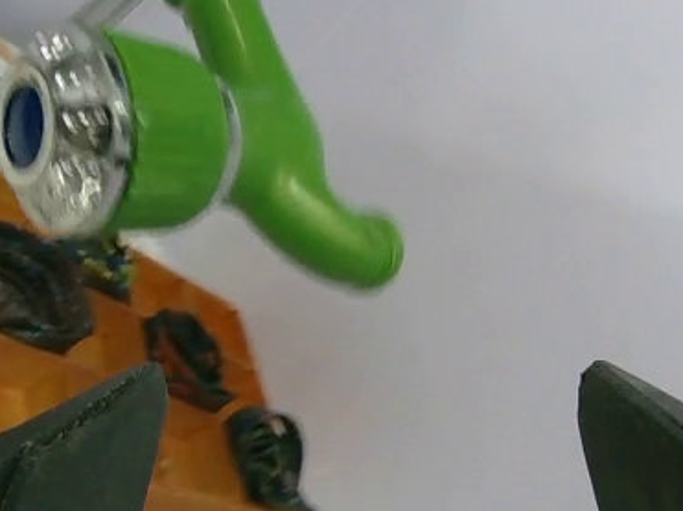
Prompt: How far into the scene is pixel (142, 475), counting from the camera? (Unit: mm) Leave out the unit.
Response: 136

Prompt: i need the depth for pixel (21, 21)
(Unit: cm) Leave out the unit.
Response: 89.9

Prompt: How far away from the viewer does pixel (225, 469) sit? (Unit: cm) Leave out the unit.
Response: 60.1

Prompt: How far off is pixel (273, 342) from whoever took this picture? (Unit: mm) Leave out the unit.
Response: 789

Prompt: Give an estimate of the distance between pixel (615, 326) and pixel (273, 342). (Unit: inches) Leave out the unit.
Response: 14.0

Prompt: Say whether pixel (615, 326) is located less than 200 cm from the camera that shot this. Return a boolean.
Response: True

